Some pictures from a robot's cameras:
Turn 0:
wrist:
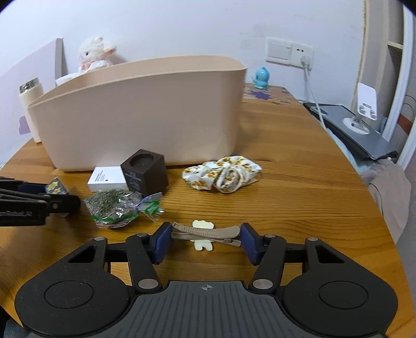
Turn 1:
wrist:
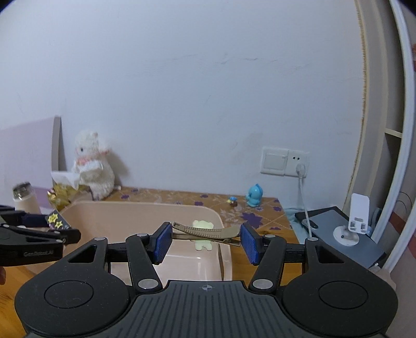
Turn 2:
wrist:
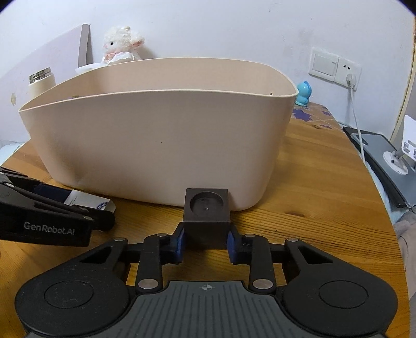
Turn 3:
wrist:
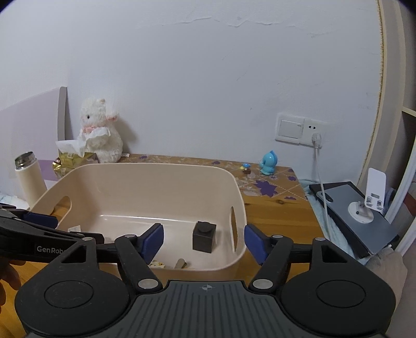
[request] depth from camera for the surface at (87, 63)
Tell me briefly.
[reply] Maybe 49.3 cm.
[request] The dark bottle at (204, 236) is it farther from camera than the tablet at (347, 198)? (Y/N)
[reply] N
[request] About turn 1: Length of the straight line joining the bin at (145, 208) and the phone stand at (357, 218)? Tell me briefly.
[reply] 54.0 cm or so.
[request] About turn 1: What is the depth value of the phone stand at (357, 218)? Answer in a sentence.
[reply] It's about 41.5 cm away.
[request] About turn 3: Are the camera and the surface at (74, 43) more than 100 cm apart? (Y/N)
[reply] N
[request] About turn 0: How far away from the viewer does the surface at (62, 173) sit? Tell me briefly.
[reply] 23.3 cm, roughly.
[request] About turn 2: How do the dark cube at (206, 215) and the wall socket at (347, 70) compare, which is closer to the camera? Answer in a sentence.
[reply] That would be the dark cube.
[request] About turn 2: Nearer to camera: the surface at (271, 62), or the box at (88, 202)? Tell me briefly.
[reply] Going with the box at (88, 202).
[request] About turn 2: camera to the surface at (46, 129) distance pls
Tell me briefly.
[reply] 12.6 cm, roughly.
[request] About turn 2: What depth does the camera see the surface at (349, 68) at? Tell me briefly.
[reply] 38.5 cm or so.
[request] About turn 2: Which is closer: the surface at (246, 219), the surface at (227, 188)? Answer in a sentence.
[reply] The surface at (227, 188) is nearer.
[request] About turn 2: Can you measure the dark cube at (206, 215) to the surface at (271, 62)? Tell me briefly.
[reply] About 53.7 cm, straight-line.
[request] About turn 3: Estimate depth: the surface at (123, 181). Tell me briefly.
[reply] About 33.1 cm.
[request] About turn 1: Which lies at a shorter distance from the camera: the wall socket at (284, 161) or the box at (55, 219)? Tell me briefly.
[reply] The box, I think.
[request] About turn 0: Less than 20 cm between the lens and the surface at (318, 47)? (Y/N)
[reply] N
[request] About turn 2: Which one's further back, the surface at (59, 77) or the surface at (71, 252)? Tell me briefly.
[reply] The surface at (59, 77), by depth.
